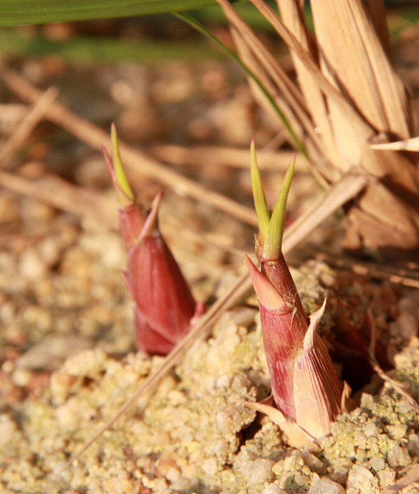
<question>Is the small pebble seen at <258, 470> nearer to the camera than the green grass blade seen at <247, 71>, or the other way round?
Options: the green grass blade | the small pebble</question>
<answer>the small pebble</answer>
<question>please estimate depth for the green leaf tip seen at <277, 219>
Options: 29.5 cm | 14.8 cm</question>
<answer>14.8 cm</answer>
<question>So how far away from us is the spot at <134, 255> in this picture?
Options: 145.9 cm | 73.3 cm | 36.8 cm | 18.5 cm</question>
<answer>18.5 cm</answer>
